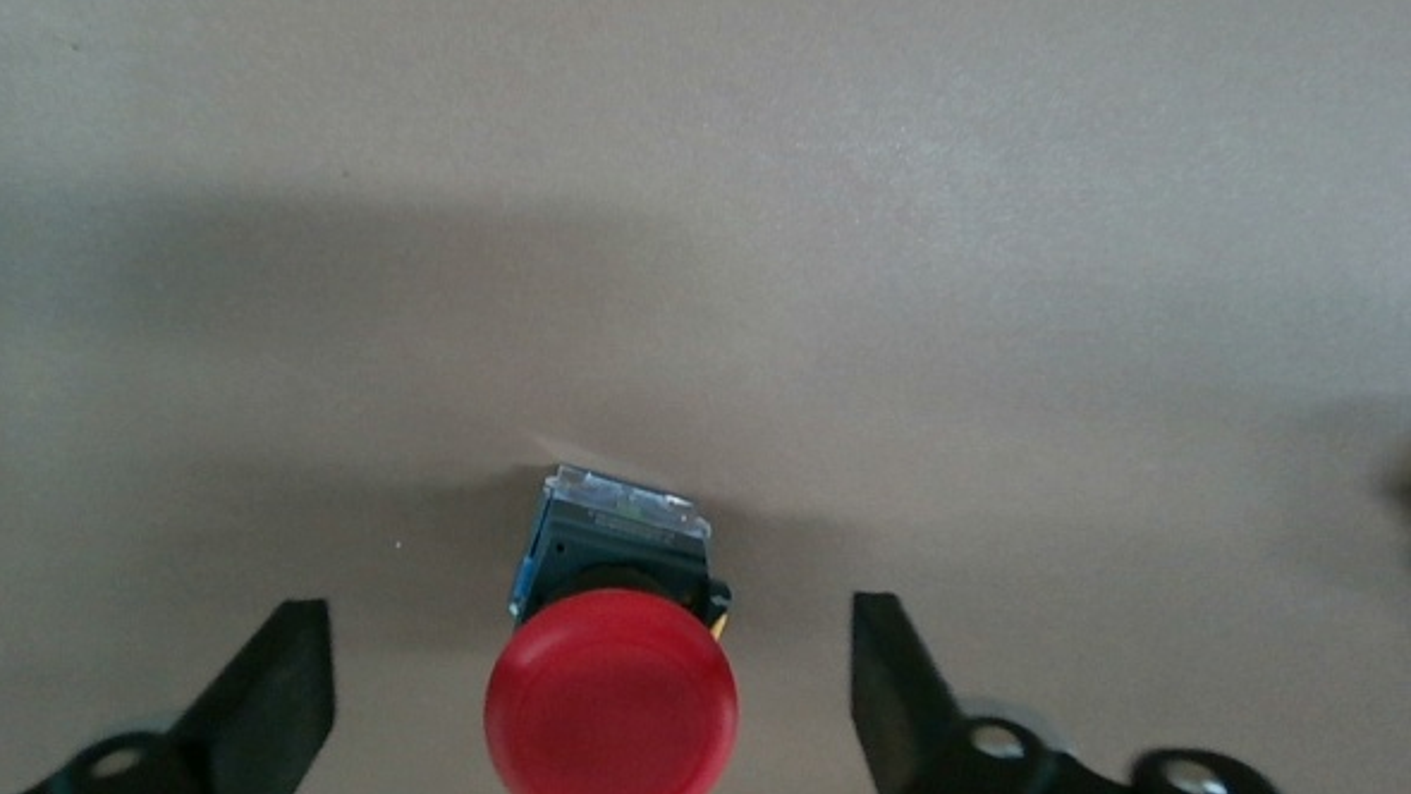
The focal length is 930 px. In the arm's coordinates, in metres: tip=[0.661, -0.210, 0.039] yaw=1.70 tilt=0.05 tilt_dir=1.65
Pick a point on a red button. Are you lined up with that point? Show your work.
Red button: pixel (611, 711)
Where the gripper would land: (595, 621)
Offset right in the image ~ 0.003 m
Offset up in the image ~ 0.001 m
Image right, in the arm's axes = (cos(yaw), sin(yaw)) = (cos(1.70), sin(1.70)) = (-0.129, 0.992)
Image up, in the arm's axes = (-sin(yaw), cos(yaw)) = (-0.992, -0.129)
Move = offset right * image right + offset up * image up = 0.003 * (-0.129, 0.992) + 0.001 * (-0.992, -0.129) = (-0.001, 0.003) m
New position = tip + move = (0.661, -0.210) + (-0.001, 0.003) = (0.660, -0.207) m
Distance to move = sqrt((-0.001)**2 + 0.003**2) = 0.003 m
Lined up (within 0.02 m)? 0.003 < 0.02, so yes
